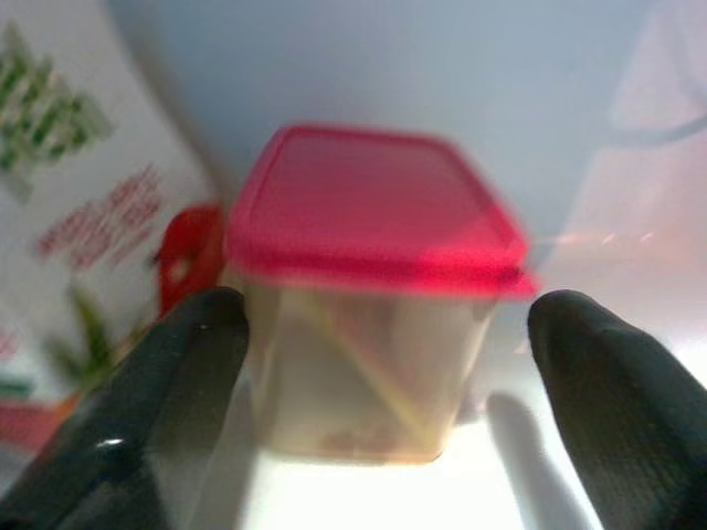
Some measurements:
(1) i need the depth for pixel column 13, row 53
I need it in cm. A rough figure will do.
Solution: Its depth is about 8 centimetres.
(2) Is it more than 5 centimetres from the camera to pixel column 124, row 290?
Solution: yes
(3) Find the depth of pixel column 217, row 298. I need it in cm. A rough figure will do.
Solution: Pixel column 217, row 298 sits about 9 centimetres away.
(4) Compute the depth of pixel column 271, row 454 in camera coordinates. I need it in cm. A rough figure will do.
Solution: About 12 centimetres.
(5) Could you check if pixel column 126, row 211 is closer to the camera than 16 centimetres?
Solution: yes
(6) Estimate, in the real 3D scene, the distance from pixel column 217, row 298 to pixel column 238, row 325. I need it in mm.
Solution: They're about 7 millimetres apart.
